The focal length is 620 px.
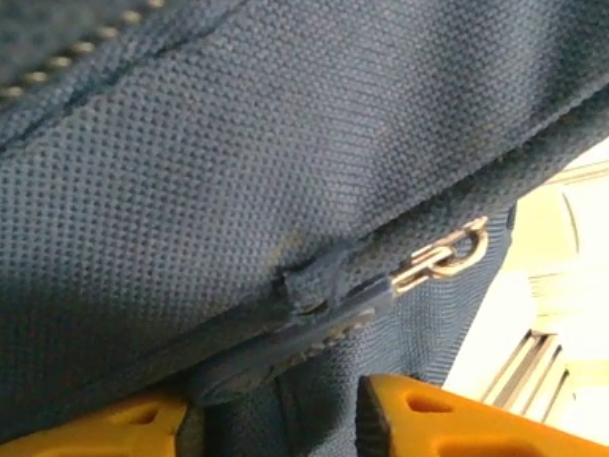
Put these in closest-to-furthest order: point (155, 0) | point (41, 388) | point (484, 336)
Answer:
point (155, 0) < point (41, 388) < point (484, 336)

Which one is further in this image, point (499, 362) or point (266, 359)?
point (499, 362)

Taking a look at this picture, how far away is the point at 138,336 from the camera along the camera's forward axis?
0.075 metres

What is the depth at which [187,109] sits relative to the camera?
0.201 feet

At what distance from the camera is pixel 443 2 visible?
6.7cm

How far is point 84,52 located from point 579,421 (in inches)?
32.10

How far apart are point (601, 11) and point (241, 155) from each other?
0.046 meters

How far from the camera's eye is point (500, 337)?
0.596 m

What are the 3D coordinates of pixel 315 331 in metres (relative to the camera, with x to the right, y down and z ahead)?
(0.001, 0.013, 0.082)

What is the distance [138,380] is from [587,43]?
0.228 feet

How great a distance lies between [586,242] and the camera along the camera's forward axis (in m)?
0.727

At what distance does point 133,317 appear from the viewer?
0.073 metres

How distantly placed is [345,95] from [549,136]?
0.029 meters

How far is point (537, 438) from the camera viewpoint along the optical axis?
7.3cm

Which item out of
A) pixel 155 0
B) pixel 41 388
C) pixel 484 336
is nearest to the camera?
pixel 155 0

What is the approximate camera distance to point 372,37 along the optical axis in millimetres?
66

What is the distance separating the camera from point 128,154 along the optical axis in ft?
0.201

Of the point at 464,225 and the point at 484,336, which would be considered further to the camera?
the point at 484,336

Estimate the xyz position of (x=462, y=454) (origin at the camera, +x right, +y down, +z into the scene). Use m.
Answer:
(0.018, 0.026, 0.075)

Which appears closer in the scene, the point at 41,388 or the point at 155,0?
the point at 155,0

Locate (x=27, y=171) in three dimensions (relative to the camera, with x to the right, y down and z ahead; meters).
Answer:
(-0.027, -0.005, 0.058)

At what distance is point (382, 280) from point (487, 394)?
1.699 ft

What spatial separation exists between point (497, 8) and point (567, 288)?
2.429 feet
